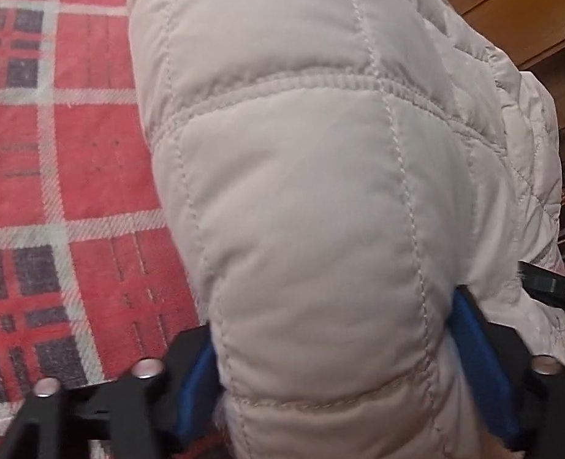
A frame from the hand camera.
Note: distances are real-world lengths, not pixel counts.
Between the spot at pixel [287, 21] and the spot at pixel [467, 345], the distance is 10.0 cm.
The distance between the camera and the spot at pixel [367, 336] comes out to 8.4 cm.
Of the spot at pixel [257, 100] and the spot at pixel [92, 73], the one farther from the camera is the spot at pixel [92, 73].
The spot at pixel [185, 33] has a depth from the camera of 9.0 cm.
